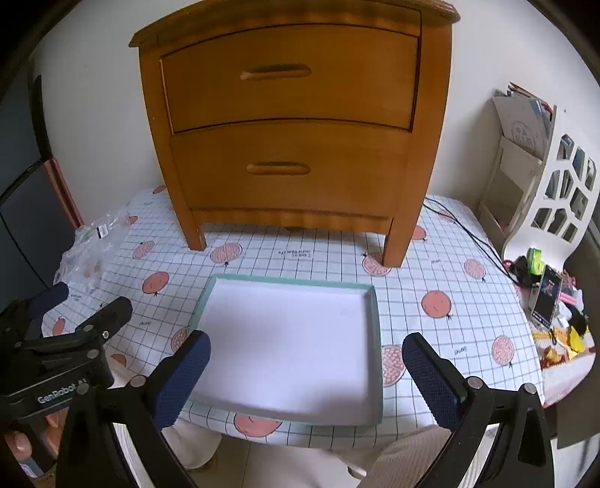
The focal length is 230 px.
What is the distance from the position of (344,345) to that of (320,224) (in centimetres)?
20.3

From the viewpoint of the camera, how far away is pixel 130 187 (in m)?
0.774

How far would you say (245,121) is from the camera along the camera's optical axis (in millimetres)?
281

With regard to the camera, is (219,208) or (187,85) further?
(219,208)

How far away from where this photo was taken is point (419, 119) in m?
0.238

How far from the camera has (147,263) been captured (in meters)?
0.448

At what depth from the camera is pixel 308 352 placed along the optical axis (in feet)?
1.054

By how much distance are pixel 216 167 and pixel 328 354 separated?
1.092 feet

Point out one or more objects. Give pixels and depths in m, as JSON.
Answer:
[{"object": "fruit-print tablecloth", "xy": [431, 278], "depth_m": 0.429}, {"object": "wooden nightstand", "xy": [292, 124], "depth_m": 0.281}]

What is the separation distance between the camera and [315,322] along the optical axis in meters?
0.359

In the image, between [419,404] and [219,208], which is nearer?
[419,404]

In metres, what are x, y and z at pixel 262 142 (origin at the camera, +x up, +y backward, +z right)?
(0.170, -0.301, -0.055)

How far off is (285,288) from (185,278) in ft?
0.675

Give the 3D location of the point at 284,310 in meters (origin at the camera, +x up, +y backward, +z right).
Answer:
(-0.083, -0.373, -0.027)

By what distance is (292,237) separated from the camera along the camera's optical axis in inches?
19.92

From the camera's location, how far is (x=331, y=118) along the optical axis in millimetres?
267

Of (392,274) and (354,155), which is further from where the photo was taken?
(392,274)

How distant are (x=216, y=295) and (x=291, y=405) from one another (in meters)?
0.226
